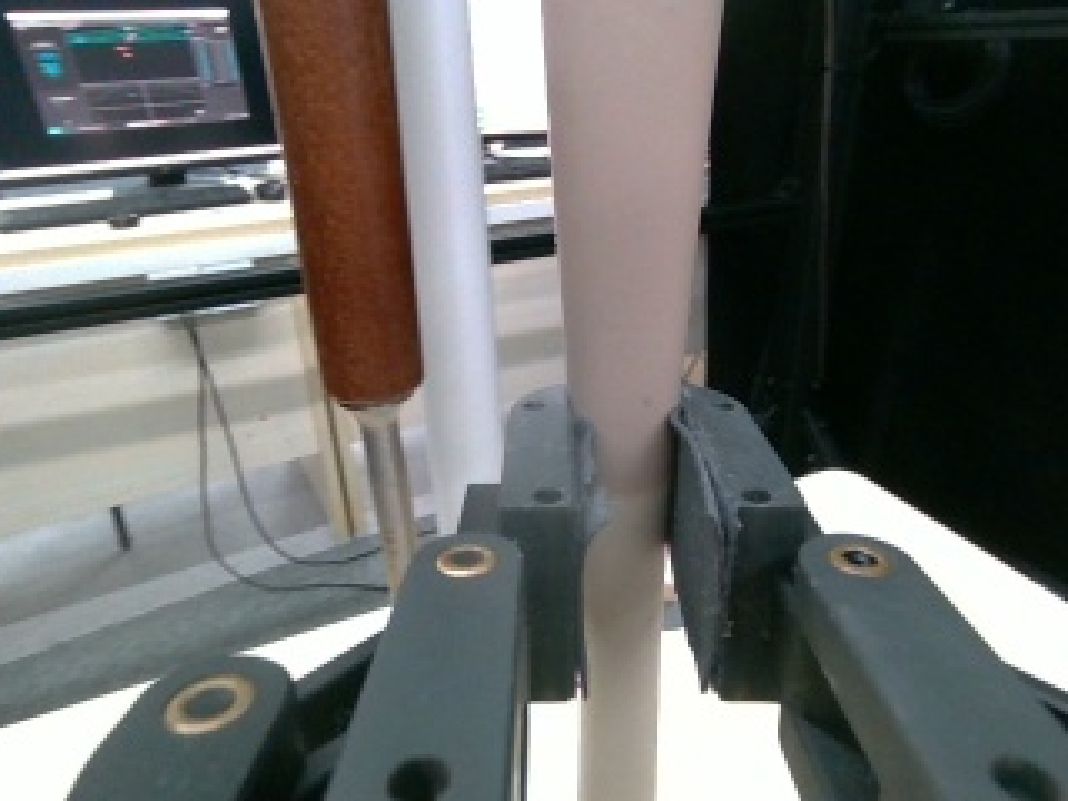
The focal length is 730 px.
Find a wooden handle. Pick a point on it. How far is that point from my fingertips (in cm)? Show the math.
Where the fingertips would meet: at (617, 449), depth ~ 11.4 cm
Wooden handle: at (365, 328), depth ~ 11.7 cm
Ahead = object depth - fingertip depth = 11.7 - 11.4 = 0.3 cm
Right of the fingertips ~ -4.0 cm
Down from the fingertips ~ -1.9 cm
Distance = sqrt(ahead**2 + right**2 + down**2) = sqrt(0.3**2 + (-4.0)**2 + (-1.9)**2) = 4.4 cm
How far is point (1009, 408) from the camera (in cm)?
121.6
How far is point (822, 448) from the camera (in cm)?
150.5
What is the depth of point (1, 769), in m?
0.405
